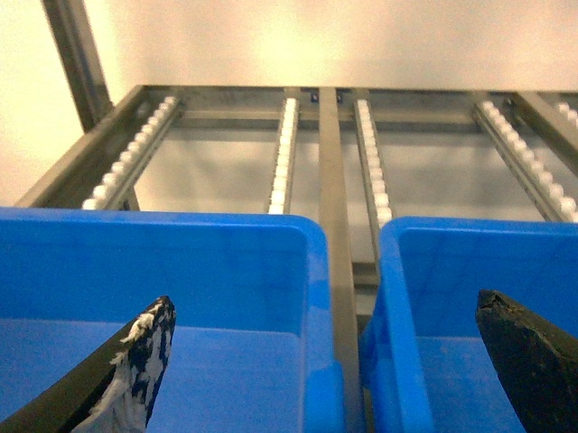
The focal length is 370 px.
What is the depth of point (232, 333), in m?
0.388
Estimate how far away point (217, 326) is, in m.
0.389
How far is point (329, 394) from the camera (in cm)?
19.8
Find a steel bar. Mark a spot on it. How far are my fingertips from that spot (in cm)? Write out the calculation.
Where the fingertips would meet: at (329, 310), depth ≈ 10.0 cm
Steel bar: at (79, 42), depth ≈ 66.3 cm
Ahead = object depth − fingertip depth = 66.3 − 10.0 = 56.3 cm
Right of the fingertips ≈ -41.0 cm
Down from the fingertips ≈ -36.4 cm
Total distance = √(ahead² + right² + down²) = √(56.3² + (-41.0)² + (-36.4)²) = 78.6 cm
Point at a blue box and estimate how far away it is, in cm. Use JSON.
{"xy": [254, 367], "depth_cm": 36.5}
